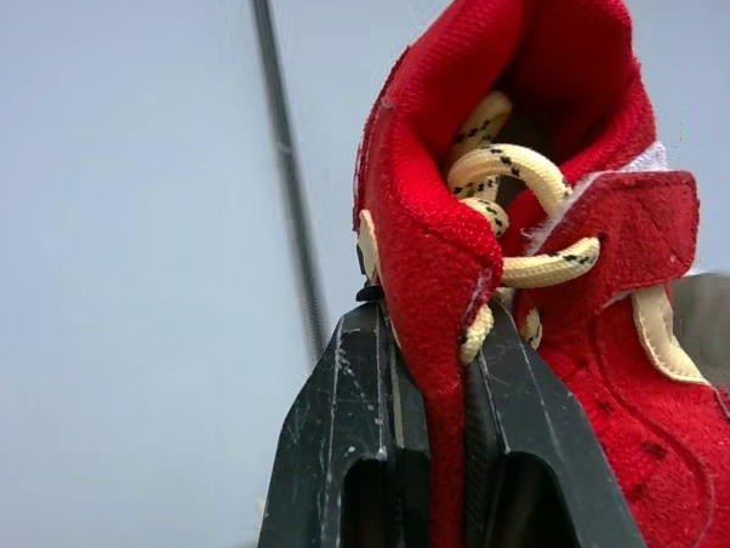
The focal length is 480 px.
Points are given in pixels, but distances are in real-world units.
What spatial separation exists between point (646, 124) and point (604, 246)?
0.084 ft

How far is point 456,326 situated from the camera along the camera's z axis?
67mm

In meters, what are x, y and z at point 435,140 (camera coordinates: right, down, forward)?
(0.012, -0.023, 0.082)

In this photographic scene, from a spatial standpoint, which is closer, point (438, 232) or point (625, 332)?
point (438, 232)

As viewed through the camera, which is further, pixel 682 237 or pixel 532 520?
pixel 682 237

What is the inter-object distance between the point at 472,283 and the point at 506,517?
31mm

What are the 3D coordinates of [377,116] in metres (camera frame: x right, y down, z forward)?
(0.002, -0.028, 0.086)

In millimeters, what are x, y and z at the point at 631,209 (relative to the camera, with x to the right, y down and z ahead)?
(48, -12, 85)

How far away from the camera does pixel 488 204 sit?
86 mm

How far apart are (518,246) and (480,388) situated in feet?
0.110

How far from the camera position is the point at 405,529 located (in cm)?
6.3

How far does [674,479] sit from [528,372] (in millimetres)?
40

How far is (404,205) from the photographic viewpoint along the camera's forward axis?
0.233 feet

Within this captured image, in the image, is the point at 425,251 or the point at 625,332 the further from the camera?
the point at 625,332

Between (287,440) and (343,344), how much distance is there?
16 millimetres

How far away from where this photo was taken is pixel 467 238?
2.60 inches

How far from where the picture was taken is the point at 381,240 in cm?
7.6

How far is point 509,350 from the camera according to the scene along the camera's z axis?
70 millimetres

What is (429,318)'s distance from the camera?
0.220 ft

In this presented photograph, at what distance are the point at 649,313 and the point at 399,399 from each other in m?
0.057

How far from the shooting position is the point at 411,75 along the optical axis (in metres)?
0.078
